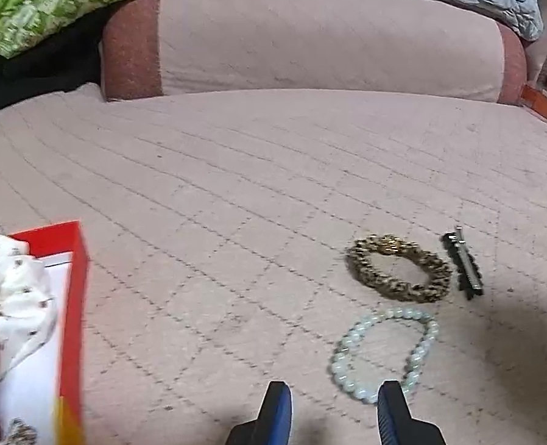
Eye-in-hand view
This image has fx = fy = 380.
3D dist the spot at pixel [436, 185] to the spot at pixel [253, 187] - 16.6cm
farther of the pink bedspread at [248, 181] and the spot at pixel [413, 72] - The spot at pixel [413, 72]
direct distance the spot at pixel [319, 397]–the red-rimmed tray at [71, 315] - 12.9cm
